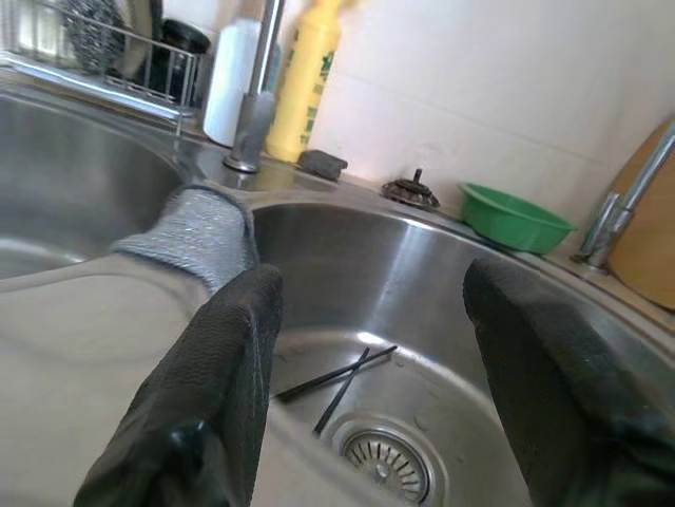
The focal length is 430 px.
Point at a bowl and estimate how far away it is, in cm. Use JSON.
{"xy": [509, 221], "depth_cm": 48.1}
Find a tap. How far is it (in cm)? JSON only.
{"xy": [617, 211], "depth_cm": 51.6}
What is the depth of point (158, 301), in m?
0.20
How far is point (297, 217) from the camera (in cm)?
43.1
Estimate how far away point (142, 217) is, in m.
0.43
